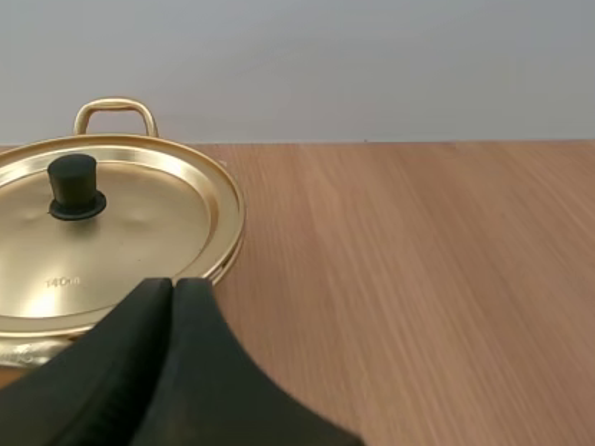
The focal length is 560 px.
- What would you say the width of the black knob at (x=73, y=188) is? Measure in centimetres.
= 2.0
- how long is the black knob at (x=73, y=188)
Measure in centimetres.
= 3.1
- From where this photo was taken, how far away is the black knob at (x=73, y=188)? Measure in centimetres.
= 25.6
